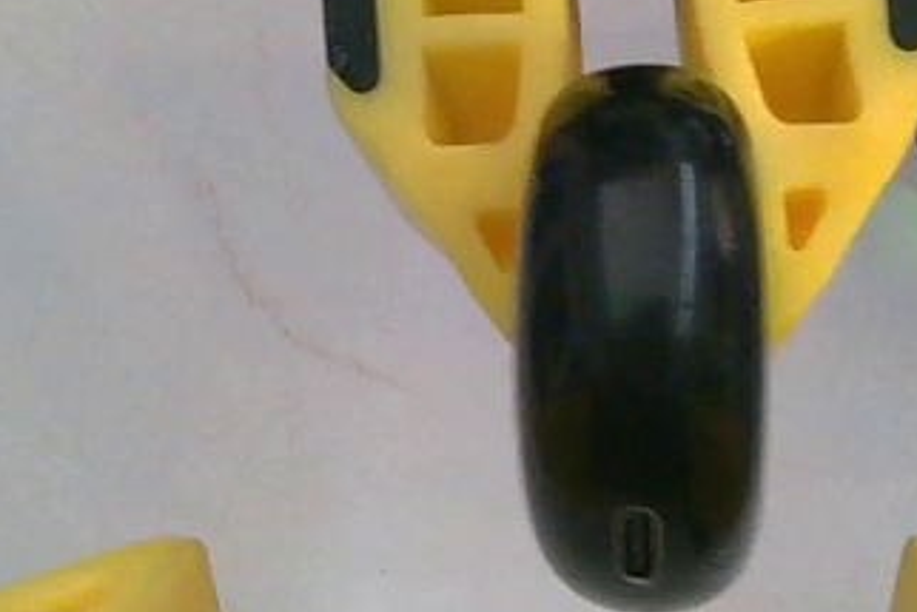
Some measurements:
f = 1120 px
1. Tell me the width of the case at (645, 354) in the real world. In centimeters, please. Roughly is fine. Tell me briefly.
The case at (645, 354): about 2 cm.
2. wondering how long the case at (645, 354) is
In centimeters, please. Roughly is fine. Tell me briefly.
Roughly 5 cm at its longest.
